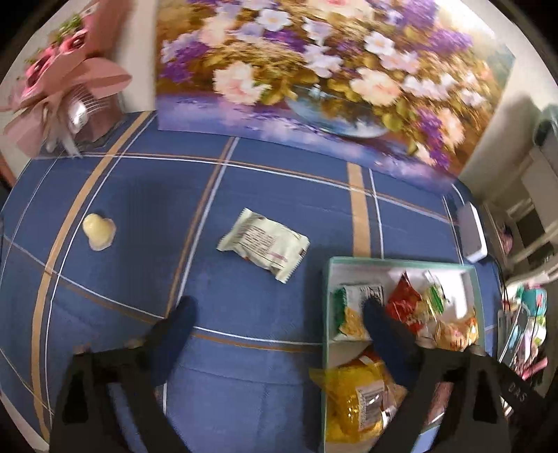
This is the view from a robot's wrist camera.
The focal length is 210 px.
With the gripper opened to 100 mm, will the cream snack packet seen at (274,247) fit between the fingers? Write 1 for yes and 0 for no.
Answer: 1
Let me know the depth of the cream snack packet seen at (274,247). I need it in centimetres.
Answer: Roughly 22.6 cm.
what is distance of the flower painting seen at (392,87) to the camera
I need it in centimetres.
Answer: Roughly 22.4 cm.
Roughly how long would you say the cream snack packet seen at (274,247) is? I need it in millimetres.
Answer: Roughly 86 mm.
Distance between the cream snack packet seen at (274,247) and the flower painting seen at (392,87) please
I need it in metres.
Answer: Roughly 0.290 m.
